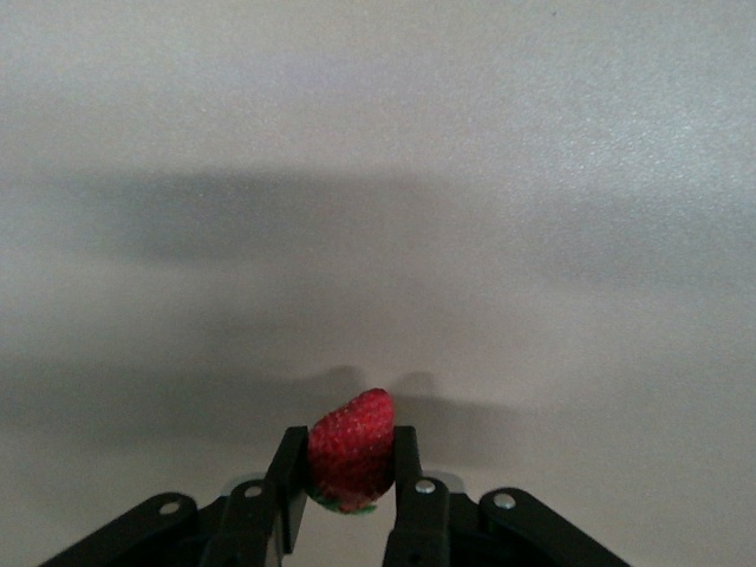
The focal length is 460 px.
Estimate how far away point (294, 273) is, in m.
0.16
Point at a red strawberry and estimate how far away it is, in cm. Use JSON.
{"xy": [350, 445], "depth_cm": 14.1}
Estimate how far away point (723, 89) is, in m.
0.13
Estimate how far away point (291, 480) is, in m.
0.13
